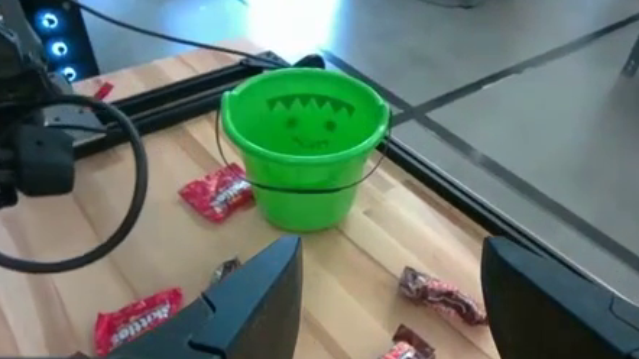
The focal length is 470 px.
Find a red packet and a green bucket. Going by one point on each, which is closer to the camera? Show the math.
Red packet: pixel (122, 324), depth ~ 41.8 cm
Green bucket: pixel (305, 117), depth ~ 56.3 cm
Compare the depths: 41.8 < 56.3
Closer to the camera: red packet
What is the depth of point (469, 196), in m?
0.581
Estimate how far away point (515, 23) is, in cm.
320.7
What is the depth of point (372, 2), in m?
3.301
